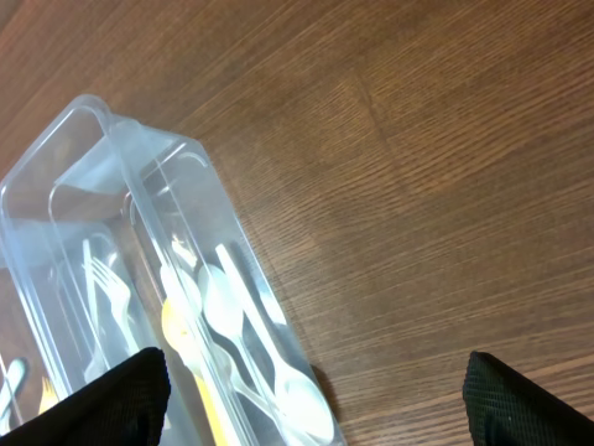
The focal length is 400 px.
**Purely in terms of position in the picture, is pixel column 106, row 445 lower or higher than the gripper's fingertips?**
lower

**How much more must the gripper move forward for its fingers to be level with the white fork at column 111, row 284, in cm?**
about 24.7 centimetres

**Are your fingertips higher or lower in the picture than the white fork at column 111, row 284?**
lower

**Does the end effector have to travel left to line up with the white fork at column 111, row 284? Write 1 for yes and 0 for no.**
1

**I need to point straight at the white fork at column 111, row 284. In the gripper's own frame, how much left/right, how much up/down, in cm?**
19.5 centimetres left, 14.0 centimetres down

